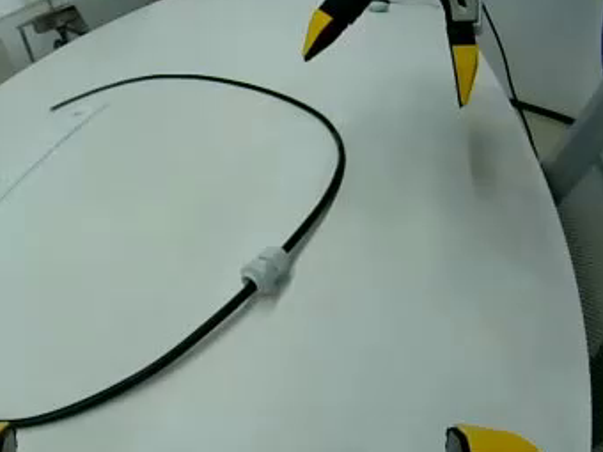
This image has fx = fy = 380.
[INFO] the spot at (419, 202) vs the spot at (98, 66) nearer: The spot at (419, 202).
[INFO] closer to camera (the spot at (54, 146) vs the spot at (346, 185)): The spot at (346, 185).
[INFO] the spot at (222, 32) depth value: 65.9 centimeters.
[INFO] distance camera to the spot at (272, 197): 30.5 centimeters.
